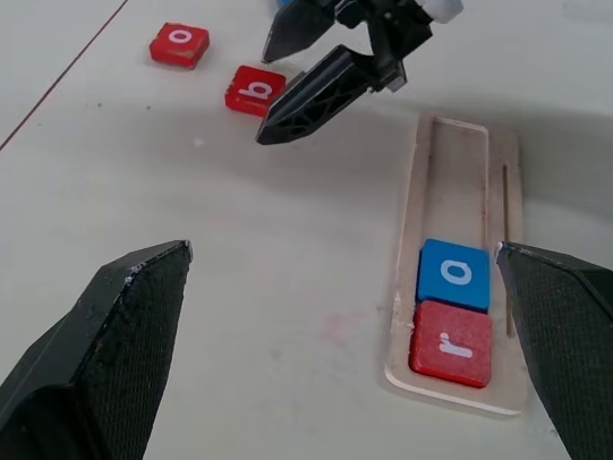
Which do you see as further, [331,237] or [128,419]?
[331,237]

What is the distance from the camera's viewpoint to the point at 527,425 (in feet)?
0.576

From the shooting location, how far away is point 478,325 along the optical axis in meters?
0.189

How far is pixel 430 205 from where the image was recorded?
0.229 metres

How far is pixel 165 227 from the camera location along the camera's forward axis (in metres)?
0.210

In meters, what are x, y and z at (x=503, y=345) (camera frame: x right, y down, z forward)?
(0.084, 0.049, 0.189)

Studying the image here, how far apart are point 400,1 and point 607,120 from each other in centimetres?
18.5

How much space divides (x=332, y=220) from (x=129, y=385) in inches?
6.25

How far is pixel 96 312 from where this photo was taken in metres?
0.066

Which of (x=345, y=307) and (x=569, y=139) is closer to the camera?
(x=345, y=307)

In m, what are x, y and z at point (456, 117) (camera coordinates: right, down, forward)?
(0.090, -0.068, 0.269)

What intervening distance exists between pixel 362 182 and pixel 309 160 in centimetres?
3.1

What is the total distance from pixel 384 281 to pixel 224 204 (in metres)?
0.085

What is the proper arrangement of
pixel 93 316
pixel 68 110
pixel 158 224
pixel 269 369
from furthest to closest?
pixel 68 110 → pixel 158 224 → pixel 269 369 → pixel 93 316

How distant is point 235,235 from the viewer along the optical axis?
211 millimetres

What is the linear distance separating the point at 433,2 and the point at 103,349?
18.9 centimetres

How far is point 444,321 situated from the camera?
0.622 ft

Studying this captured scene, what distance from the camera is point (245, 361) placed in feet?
0.590

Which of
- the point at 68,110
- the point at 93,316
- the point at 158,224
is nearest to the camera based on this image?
the point at 93,316

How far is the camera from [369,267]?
20.8cm

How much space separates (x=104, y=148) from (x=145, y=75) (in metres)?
0.064

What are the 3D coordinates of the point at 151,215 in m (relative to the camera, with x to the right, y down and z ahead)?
(-0.074, -0.007, 0.213)

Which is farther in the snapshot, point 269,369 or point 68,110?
point 68,110
